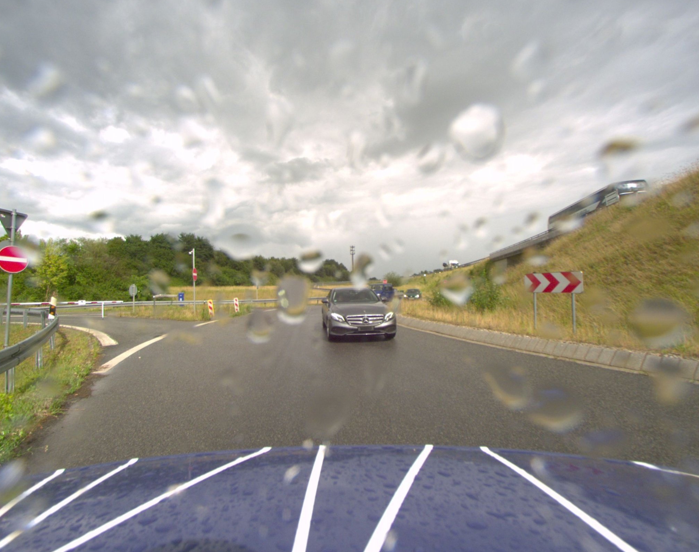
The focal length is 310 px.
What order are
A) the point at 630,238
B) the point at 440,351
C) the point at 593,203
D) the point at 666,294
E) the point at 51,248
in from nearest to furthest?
the point at 440,351
the point at 666,294
the point at 630,238
the point at 51,248
the point at 593,203

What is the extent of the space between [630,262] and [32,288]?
146ft

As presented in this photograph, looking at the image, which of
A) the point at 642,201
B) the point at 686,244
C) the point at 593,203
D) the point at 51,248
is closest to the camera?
the point at 686,244

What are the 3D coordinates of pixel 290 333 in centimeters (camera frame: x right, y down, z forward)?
(-210, 201, 1063)

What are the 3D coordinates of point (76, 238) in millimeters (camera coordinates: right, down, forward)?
(-32358, -4382, 34487)

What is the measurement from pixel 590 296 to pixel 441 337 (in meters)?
5.30

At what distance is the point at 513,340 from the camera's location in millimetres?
8127

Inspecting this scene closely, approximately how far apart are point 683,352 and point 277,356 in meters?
7.56

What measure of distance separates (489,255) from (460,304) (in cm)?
5040

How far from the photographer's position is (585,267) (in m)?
12.9

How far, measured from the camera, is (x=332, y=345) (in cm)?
845

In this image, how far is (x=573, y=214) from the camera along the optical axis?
36.6 metres

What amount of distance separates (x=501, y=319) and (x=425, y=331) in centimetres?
243

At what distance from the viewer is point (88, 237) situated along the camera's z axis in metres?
35.4

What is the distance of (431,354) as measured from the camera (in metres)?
7.25

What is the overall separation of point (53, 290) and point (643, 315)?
4344 centimetres

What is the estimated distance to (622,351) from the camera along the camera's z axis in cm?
620

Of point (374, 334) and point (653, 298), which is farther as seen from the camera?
point (653, 298)

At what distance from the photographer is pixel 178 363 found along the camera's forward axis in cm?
658

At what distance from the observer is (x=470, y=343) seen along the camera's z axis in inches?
324

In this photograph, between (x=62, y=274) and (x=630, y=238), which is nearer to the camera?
(x=630, y=238)

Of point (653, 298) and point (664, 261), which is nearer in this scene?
point (653, 298)

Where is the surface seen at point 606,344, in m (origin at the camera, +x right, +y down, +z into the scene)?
(5.25, 1.45, 6.96)
